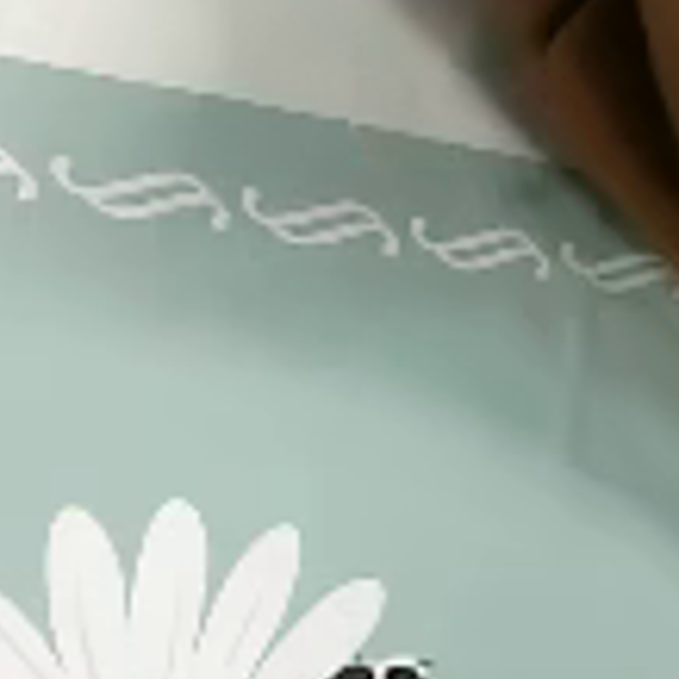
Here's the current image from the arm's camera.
What's the distance from my viewpoint to the point at [507, 227] (meters)? Roughly is fine. Leave out the unit.
0.30
What's the distance from my viewpoint to the point at [196, 246] (meters)? Roughly is fine. Leave out the unit.
0.27
What's the distance from my viewpoint to the point at [15, 675] (meters)? Roughly is fine. Leave out the unit.
0.26
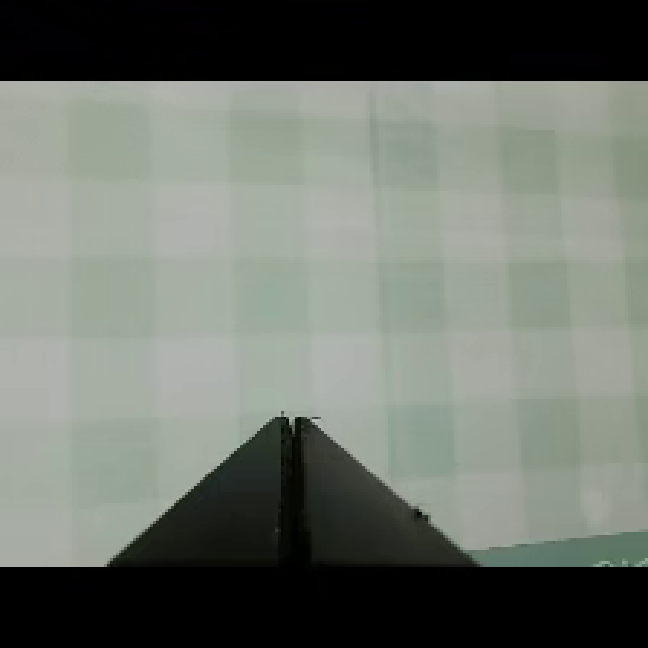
What's the distance from my viewpoint to the point at [186, 284] (meters)? Roughly is fine. Leave out the unit.
0.35
What's the distance from my viewpoint to the point at [360, 241] (meters)? Roughly is fine. Leave out the unit.
0.37
What's the distance from my viewpoint to the point at [383, 235] (meters)? Roughly is fine. Leave out the unit.
0.38
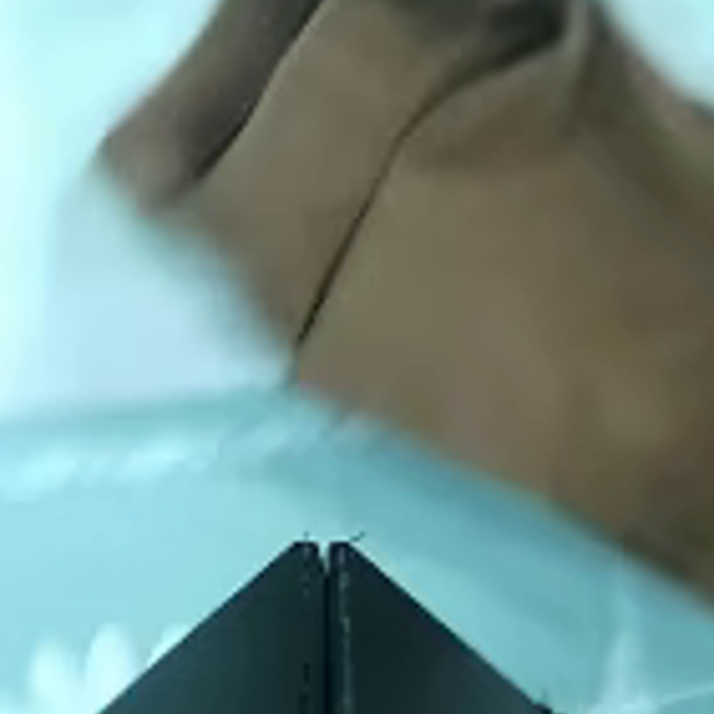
What's the distance from my viewpoint to the point at [301, 407] (meters)? Roughly is fine. Leave out the unit.
0.39
What's the distance from my viewpoint to the point at [316, 438] (meters)? Roughly is fine. Leave out the unit.
0.39
What's the distance from my viewpoint to the point at [43, 139] (meters)? Roughly is fine. Leave out the unit.
0.37
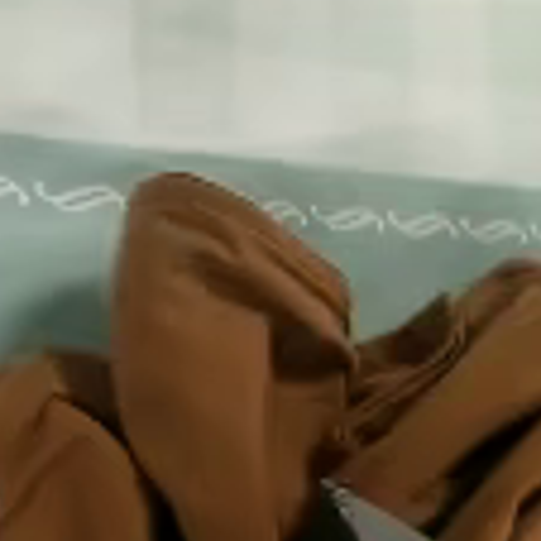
What's the distance from my viewpoint to the point at [442, 227] (meters)? Roughly is fine. Leave out the unit.
0.44
What's the distance from my viewpoint to the point at [198, 16] (meters)? Roughly is fine. Leave out the unit.
0.40
What's the distance from my viewpoint to the point at [275, 117] (meters)? Roughly is fine. Leave out the unit.
0.41
